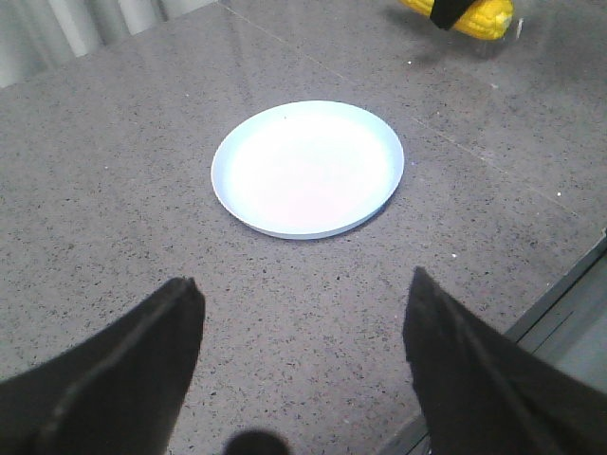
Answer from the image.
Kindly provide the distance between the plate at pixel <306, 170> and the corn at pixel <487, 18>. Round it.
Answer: 26 centimeters
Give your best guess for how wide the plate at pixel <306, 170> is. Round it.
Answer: 18 centimeters
